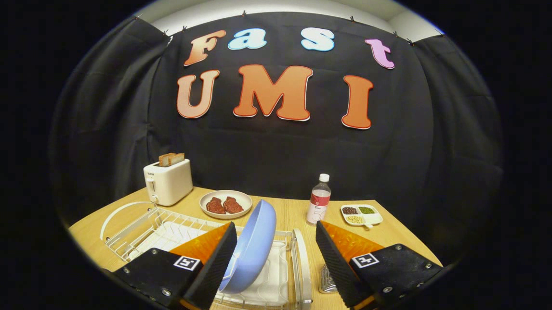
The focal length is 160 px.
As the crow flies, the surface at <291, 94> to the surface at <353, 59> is 420mm.
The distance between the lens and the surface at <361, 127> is 644mm.
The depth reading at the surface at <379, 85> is 594mm.
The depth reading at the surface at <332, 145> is 672mm.
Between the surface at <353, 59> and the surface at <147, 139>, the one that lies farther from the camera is the surface at <147, 139>.
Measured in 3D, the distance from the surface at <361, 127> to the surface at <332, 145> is 178mm.
